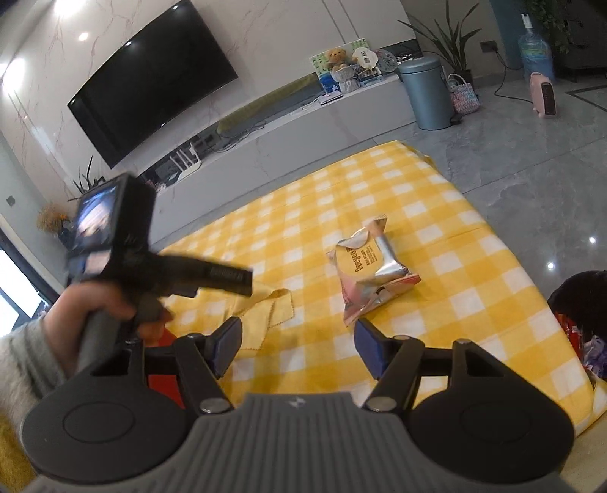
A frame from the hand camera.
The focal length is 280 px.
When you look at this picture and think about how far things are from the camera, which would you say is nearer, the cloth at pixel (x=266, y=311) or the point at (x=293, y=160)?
cloth at pixel (x=266, y=311)
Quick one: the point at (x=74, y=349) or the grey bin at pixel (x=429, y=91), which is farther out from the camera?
grey bin at pixel (x=429, y=91)
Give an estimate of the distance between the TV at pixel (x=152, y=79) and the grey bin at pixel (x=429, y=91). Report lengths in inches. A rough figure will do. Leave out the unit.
67
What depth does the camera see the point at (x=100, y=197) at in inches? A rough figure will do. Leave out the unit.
7
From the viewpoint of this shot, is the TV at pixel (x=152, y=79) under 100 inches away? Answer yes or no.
yes
